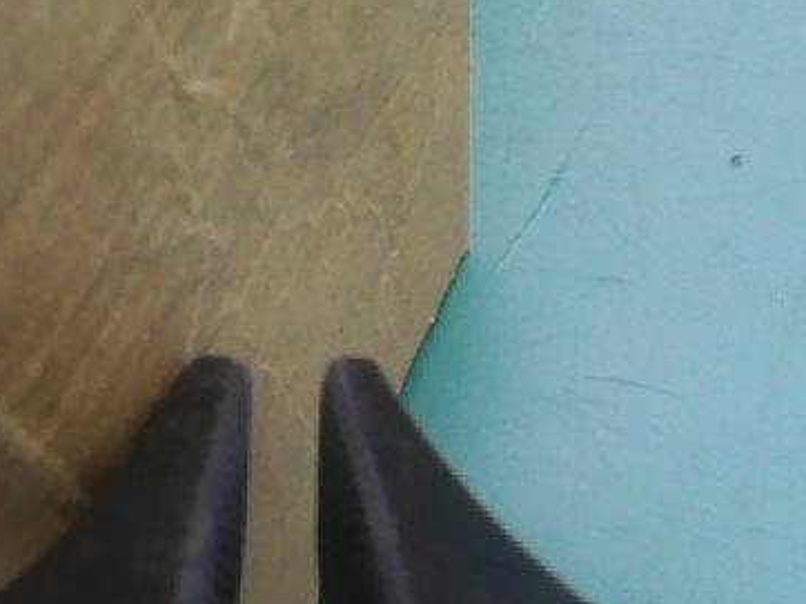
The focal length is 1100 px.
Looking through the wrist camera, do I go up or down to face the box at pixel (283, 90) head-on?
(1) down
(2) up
(2)
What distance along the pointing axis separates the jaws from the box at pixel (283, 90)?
1.2 centimetres
